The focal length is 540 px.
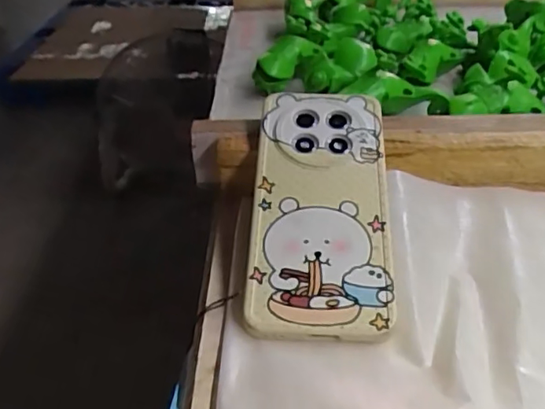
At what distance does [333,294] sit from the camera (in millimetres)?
271

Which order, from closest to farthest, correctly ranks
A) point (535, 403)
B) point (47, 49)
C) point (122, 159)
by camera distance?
point (535, 403) < point (122, 159) < point (47, 49)

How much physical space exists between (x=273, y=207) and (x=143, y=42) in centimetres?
191.2

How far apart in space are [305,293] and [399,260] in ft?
0.182

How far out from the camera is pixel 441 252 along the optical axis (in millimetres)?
310

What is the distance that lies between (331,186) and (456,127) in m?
0.108

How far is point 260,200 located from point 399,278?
3.49 inches

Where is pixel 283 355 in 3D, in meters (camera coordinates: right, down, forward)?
(0.005, 0.073, 0.260)

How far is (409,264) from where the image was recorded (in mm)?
291

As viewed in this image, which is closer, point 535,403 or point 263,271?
point 535,403

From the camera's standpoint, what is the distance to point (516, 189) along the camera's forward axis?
0.350m

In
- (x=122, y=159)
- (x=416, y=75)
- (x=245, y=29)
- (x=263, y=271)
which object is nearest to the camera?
(x=263, y=271)

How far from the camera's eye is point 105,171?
5.416 feet

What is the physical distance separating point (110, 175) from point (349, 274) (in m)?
1.478

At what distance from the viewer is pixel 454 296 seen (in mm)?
287

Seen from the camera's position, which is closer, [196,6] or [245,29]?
[245,29]

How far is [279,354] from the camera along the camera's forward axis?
261mm

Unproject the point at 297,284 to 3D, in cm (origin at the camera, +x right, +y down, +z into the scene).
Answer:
(1.3, 4.1, 27.6)

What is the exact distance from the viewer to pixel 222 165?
351 millimetres

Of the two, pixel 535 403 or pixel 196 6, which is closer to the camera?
pixel 535 403

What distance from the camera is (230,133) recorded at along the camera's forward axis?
0.357 m

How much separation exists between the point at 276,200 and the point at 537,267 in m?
0.150

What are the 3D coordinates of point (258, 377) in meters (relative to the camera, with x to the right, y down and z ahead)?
(-0.006, 0.079, 0.247)
